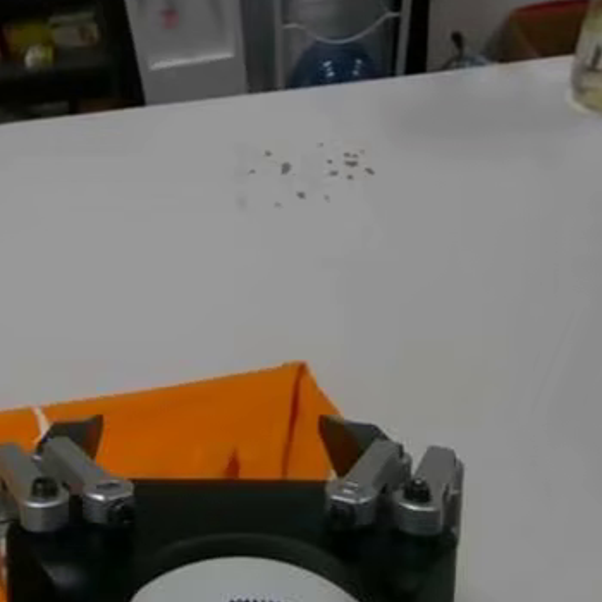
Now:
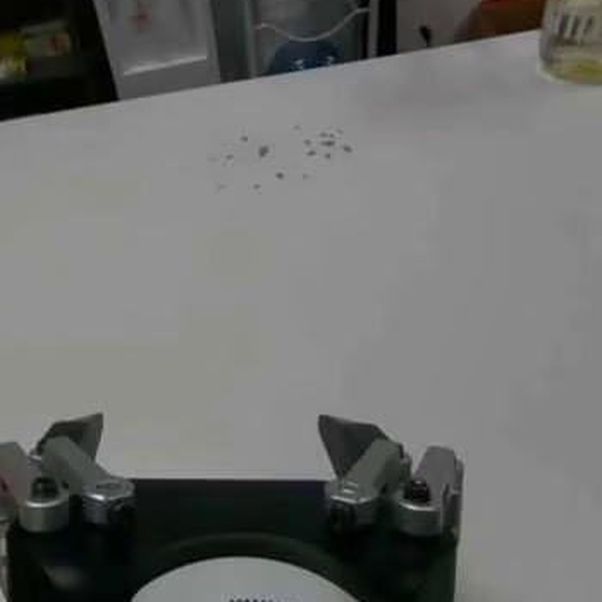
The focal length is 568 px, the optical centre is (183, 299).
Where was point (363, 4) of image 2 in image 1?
[395, 8]
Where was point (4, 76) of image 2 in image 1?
[31, 64]
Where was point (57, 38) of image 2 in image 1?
[86, 28]
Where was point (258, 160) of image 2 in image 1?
[281, 177]
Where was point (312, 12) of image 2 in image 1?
[342, 14]
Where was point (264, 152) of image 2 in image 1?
[286, 169]
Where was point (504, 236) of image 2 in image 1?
[523, 271]
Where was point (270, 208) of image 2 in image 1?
[291, 228]
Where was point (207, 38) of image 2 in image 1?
[235, 36]
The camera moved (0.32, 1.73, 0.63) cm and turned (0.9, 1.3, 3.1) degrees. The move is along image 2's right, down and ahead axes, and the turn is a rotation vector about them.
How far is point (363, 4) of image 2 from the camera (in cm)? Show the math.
Match in image 1: (395, 8)
Lens distortion: small
With the camera's turn undone = (395, 8) rotated by (-0.9, -1.3, -3.1) degrees = (363, 11)
Parallax in y = 11 − 4 = 7 px, too small to triangulate
Estimated depth ≈ 161.1 cm
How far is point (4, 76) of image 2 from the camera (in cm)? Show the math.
Match in image 1: (31, 64)
Lens distortion: small
With the camera's turn undone = (31, 64) rotated by (-0.9, -1.3, -3.1) degrees = (6, 82)
Parallax in y = 82 − 76 = 6 px, too small to triangulate
Estimated depth ≈ 167.1 cm
